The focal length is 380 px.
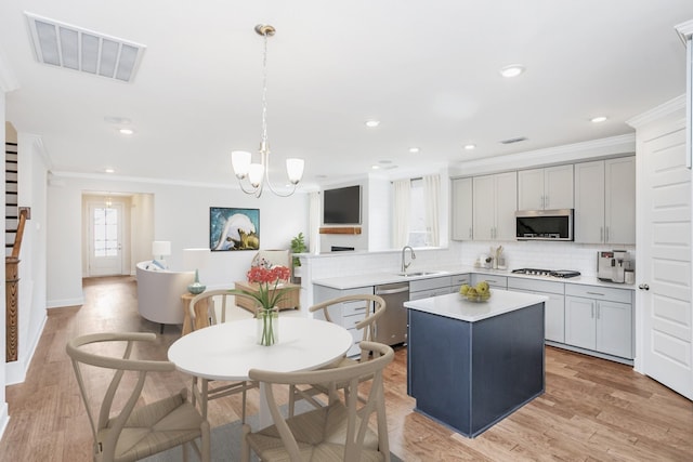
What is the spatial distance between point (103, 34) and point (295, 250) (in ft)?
25.6

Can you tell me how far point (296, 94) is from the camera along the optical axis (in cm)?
297

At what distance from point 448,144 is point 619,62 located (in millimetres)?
2311

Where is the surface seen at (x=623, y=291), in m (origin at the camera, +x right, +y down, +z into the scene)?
(2.84, 0.62, 3.91)

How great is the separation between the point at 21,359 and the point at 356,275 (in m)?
3.35

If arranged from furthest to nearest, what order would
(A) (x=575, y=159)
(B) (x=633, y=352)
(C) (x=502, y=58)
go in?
(A) (x=575, y=159) > (B) (x=633, y=352) > (C) (x=502, y=58)

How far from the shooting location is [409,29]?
2016 millimetres

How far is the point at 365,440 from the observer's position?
160cm

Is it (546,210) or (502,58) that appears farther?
(546,210)

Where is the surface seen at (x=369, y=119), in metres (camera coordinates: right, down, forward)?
(0.22, -1.06, 3.63)

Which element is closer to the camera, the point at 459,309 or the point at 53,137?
the point at 459,309

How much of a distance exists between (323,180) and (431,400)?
5794 mm

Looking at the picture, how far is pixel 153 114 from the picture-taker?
3455 mm

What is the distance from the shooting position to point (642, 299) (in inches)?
143

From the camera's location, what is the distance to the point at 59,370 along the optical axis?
3760mm

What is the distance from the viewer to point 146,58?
235 centimetres

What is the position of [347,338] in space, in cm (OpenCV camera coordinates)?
(0, 59, 211)

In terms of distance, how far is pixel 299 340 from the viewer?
2.08 meters

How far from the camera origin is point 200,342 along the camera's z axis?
2016 millimetres

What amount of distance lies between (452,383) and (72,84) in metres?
3.46

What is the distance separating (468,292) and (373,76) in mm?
1731

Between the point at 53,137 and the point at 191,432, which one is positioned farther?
the point at 53,137

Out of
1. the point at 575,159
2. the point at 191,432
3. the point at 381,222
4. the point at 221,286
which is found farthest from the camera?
the point at 221,286
